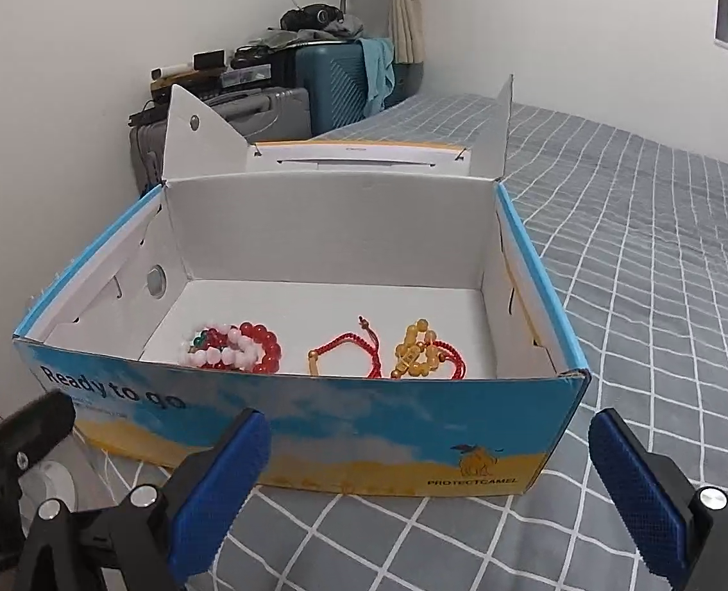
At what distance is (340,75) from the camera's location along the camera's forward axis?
0.999 meters

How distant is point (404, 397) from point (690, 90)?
4.110ft

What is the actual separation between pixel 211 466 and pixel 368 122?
110.4 centimetres

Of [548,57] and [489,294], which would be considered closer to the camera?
[489,294]

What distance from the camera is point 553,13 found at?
0.880m

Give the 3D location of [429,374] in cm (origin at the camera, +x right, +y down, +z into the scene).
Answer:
(5.0, 6.2, 30.1)

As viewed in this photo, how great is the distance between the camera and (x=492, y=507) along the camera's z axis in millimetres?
208

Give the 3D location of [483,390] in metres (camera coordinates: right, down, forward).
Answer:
(0.048, 0.038, 0.151)

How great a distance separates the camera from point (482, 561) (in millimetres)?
178

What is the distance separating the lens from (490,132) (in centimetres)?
39.8

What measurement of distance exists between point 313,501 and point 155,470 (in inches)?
5.03

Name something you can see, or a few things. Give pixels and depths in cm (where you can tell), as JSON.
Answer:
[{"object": "beaded string", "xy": [424, 358]}, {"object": "box", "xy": [360, 439], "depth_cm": 18.1}, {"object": "bed", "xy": [712, 304], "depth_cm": 35.5}]

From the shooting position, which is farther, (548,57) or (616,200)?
(548,57)

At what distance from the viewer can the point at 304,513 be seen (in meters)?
0.214

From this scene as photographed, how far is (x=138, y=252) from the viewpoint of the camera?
326mm

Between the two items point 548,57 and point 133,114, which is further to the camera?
point 548,57

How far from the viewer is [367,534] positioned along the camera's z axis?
0.200 m

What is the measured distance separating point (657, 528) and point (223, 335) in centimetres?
31.8
